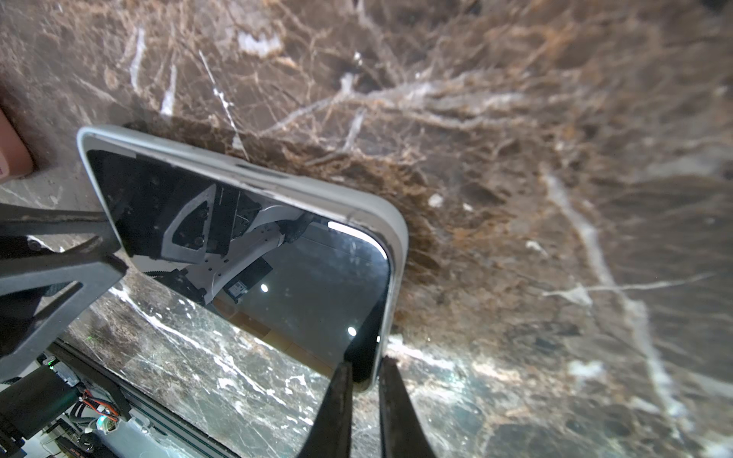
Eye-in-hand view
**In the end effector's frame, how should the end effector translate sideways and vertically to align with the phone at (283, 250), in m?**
Left 0.028 m / up 0.040 m.

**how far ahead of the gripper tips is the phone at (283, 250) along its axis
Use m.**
About 0.015 m.

